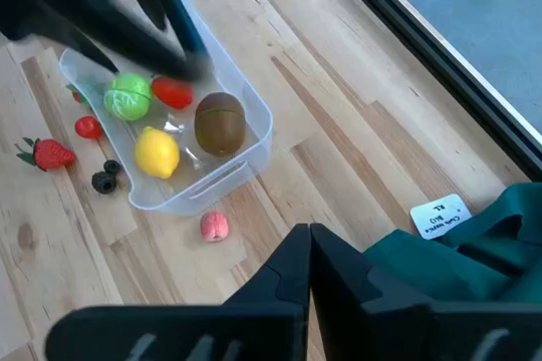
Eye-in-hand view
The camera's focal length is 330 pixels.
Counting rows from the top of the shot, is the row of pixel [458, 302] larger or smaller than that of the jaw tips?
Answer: larger
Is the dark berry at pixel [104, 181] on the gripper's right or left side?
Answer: left
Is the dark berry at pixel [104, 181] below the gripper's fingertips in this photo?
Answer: nope
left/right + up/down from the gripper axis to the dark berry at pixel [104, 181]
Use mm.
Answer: left by 198 mm, then down by 66 mm
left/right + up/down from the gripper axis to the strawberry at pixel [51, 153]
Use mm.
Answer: left by 258 mm, then down by 40 mm
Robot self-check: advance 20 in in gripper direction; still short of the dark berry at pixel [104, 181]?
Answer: nope
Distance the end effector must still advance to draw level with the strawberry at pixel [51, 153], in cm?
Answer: 24.4 cm
